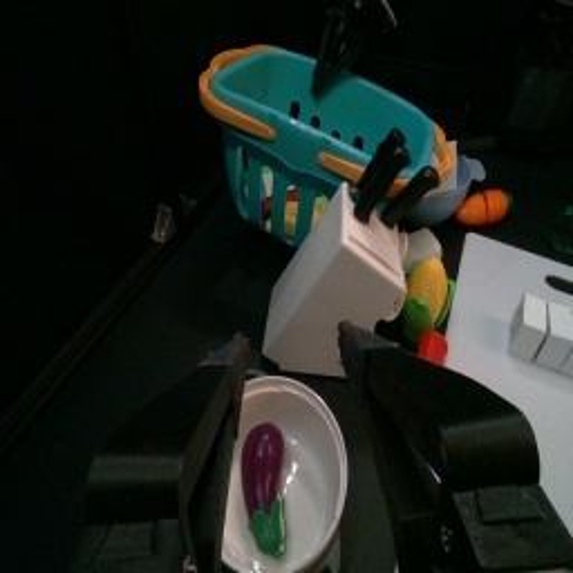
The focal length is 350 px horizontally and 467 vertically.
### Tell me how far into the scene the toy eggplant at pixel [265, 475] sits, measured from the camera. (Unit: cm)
around 27.4 centimetres

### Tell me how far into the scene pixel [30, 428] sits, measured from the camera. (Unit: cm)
around 35.1 centimetres

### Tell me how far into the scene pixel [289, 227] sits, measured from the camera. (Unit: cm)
around 40.5 centimetres

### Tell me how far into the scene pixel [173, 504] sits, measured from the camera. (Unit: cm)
around 6.9 centimetres

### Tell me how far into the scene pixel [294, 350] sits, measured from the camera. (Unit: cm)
around 34.8 centimetres

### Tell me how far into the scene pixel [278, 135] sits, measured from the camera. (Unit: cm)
around 34.7 centimetres

